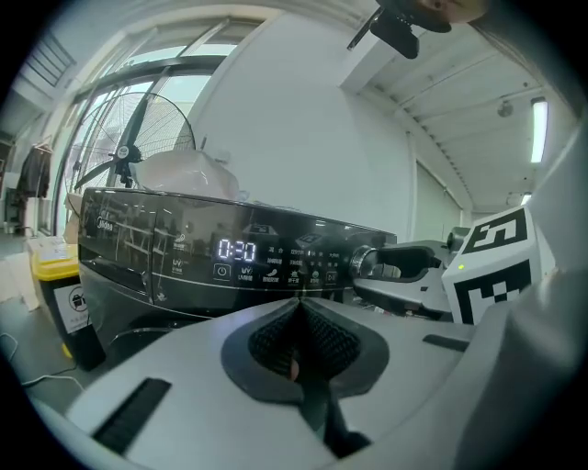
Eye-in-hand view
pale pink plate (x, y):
Not in view
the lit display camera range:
14 centimeters
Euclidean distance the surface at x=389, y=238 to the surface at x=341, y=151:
107 centimeters
